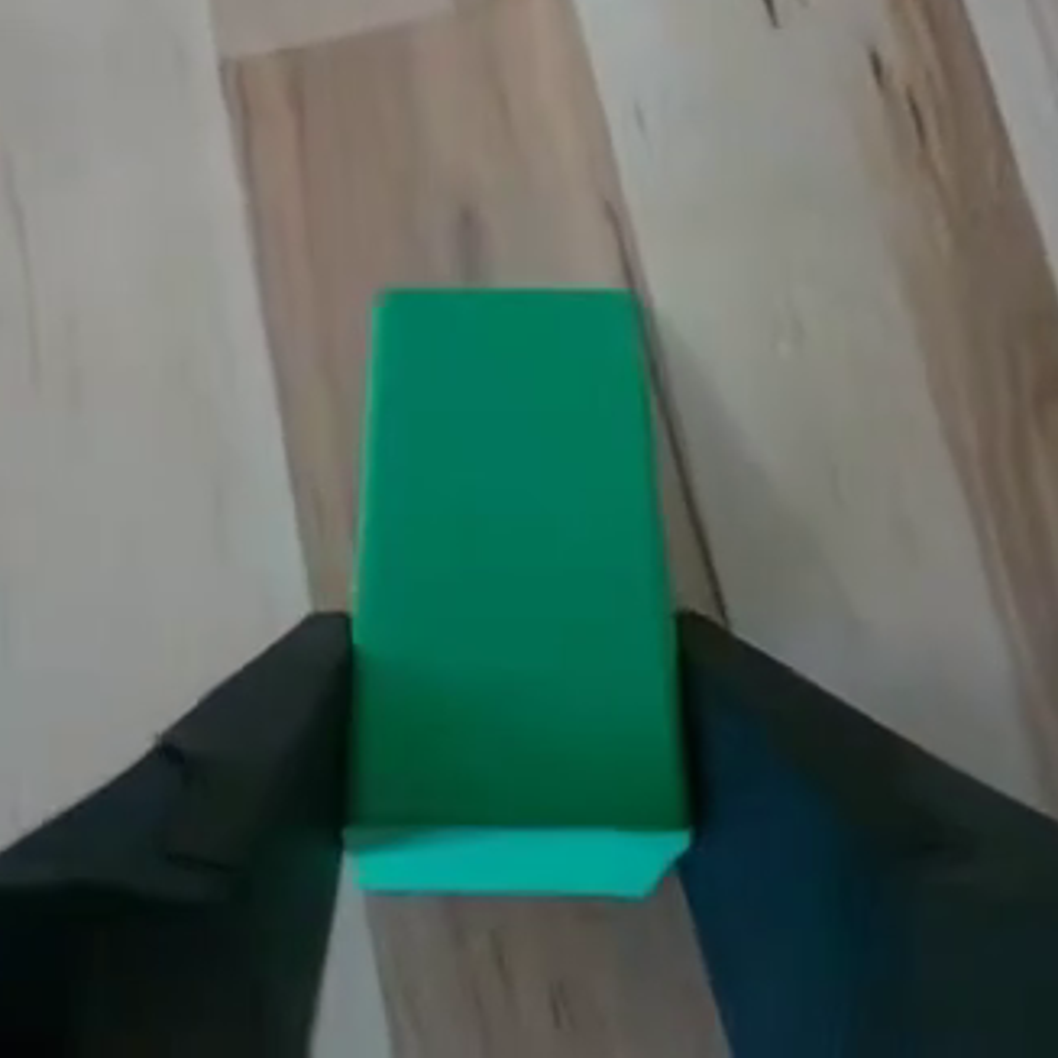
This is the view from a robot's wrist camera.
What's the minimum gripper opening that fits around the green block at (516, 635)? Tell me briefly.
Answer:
Just about 2.9 centimeters.
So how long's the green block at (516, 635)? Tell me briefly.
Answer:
Roughly 6.1 centimeters at its longest.
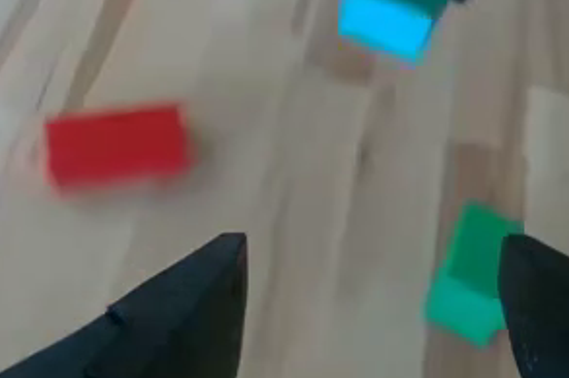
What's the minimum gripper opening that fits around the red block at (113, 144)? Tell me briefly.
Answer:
Just about 3.2 centimeters.
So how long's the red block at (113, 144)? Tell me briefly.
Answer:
Roughly 6.0 centimeters at its longest.
